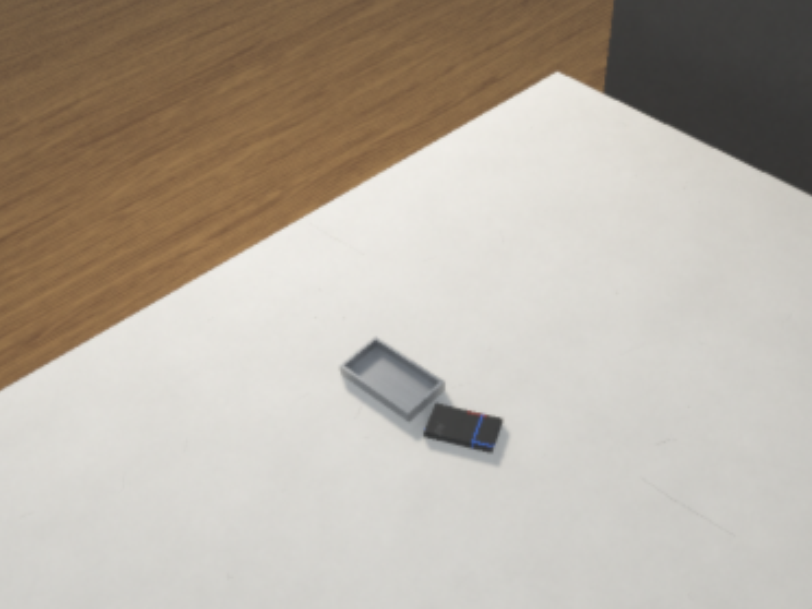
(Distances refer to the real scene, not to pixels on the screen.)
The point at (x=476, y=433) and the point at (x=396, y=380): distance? 8.2 centimeters
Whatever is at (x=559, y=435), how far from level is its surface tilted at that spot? 0°
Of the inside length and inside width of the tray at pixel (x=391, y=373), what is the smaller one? 3.6 centimeters
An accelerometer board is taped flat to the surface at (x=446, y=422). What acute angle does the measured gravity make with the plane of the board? 90°
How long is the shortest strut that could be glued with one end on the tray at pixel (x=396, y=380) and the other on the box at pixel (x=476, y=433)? 0.6 centimeters
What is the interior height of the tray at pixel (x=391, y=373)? 0.8 centimeters
